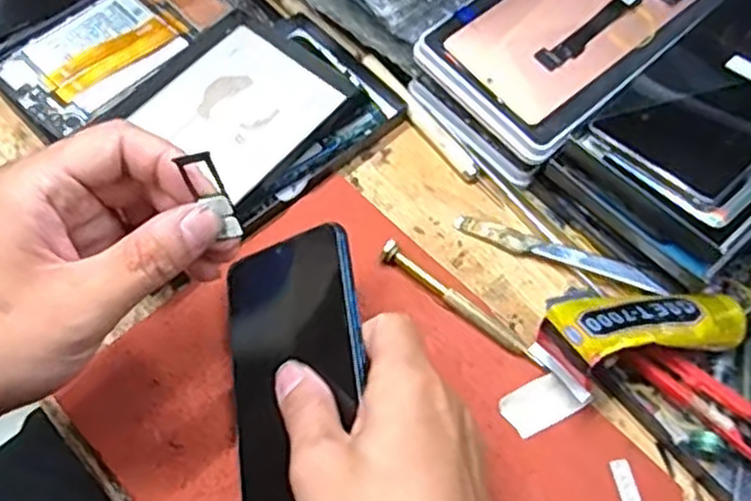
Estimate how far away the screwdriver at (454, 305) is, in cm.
41.4
